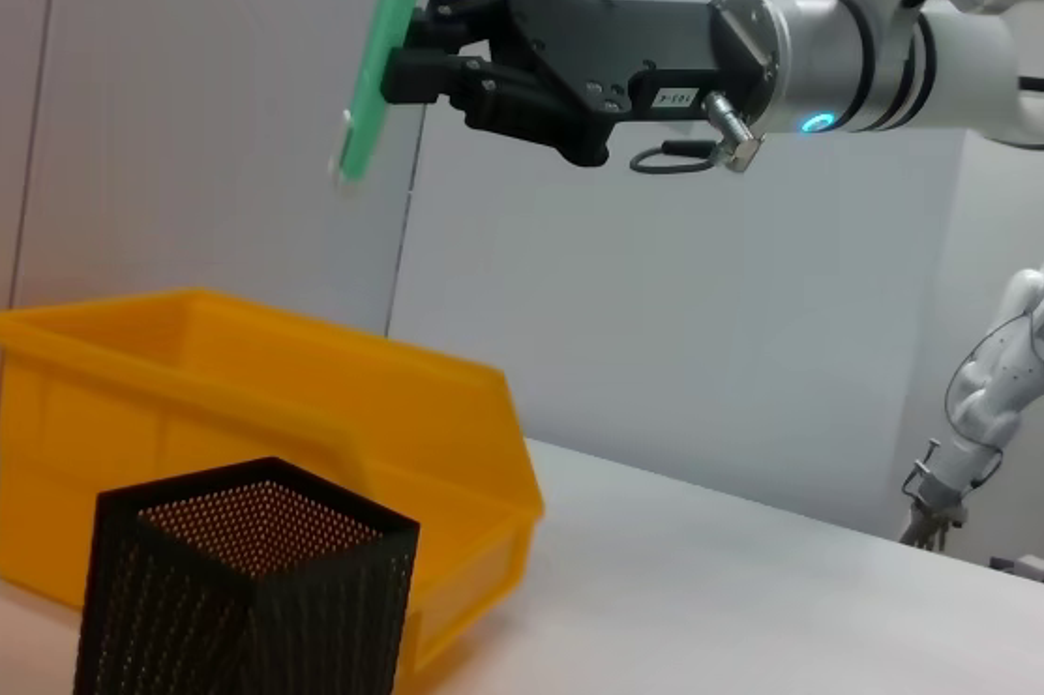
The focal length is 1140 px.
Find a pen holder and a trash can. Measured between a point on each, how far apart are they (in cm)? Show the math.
Pen holder: at (246, 592), depth ≈ 31.3 cm
Trash can: at (246, 414), depth ≈ 44.0 cm
Difference in the image plane ≈ 4.5 cm
Depth difference = 44.0 - 31.3 = 12.7 cm
Total distance = √(difference in the image plane² + depth difference²) = √(4.5² + 12.7²) = 13.5 cm
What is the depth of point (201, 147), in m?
0.648
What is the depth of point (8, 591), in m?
0.505
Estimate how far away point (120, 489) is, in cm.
35.7
